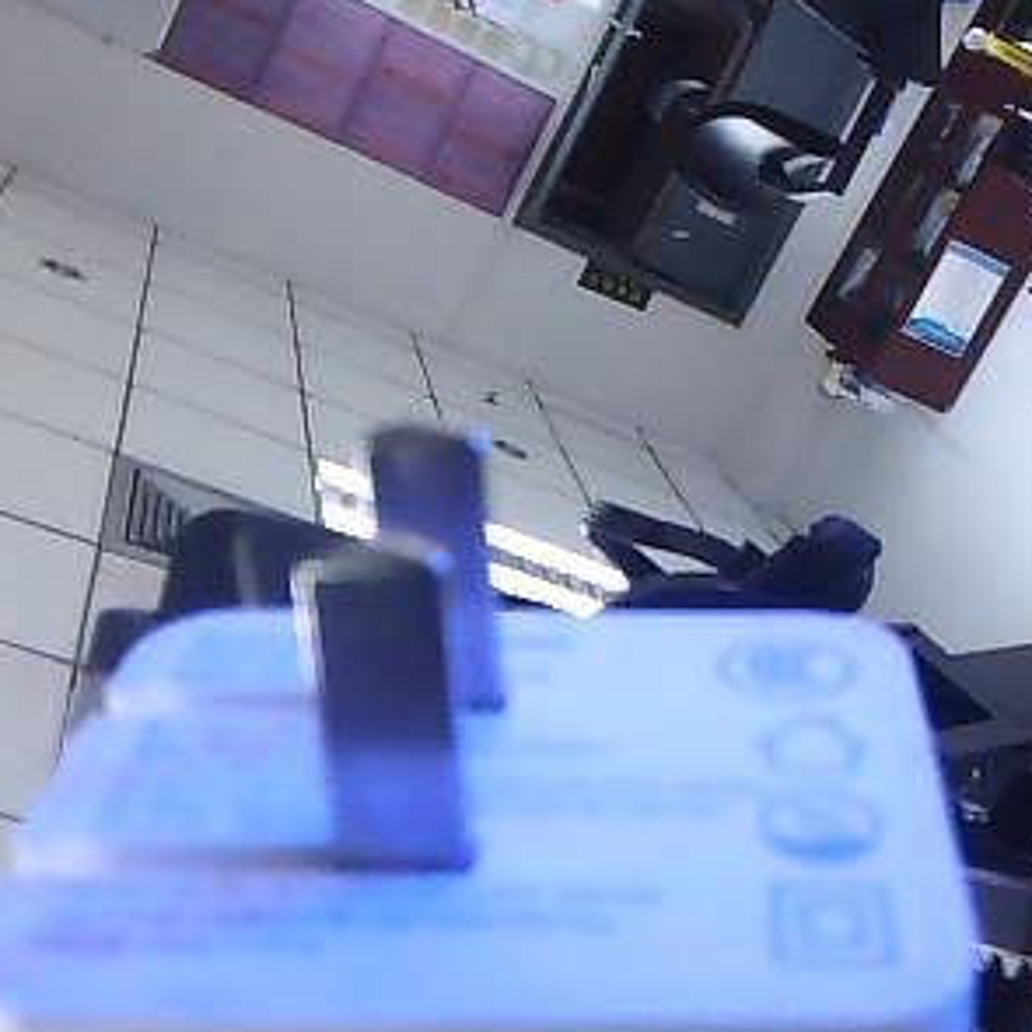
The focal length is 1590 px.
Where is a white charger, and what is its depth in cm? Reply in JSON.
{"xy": [488, 949], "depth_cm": 7.3}
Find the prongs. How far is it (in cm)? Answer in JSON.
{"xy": [383, 683], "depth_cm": 7.8}
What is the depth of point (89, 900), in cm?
7.5
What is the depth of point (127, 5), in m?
5.920
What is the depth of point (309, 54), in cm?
610.1
